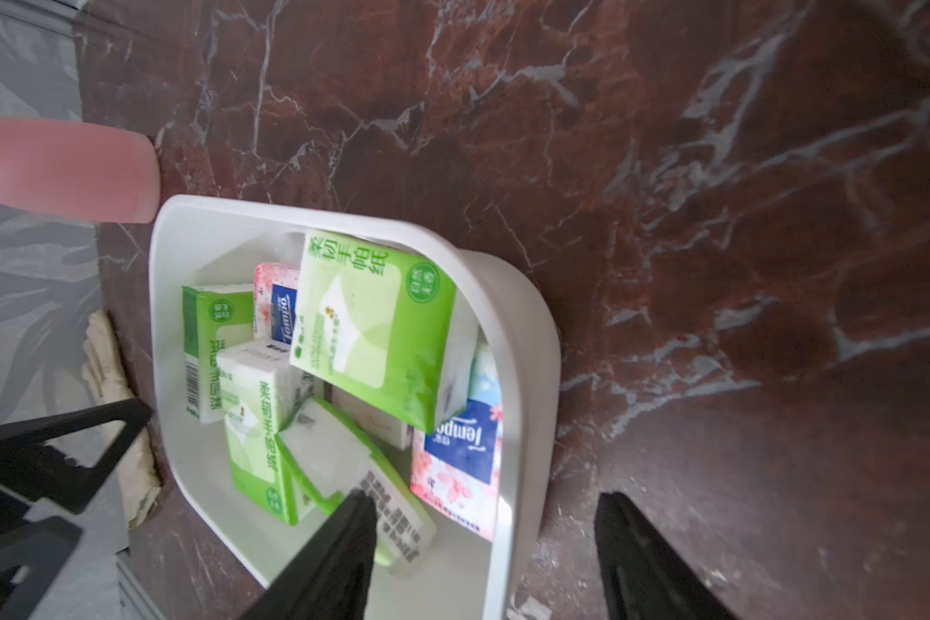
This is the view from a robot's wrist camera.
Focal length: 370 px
In a straight line, how far is the green packet located at (336, 459) from the fingertips (centimeters)?
Answer:
Roughly 8.1 cm
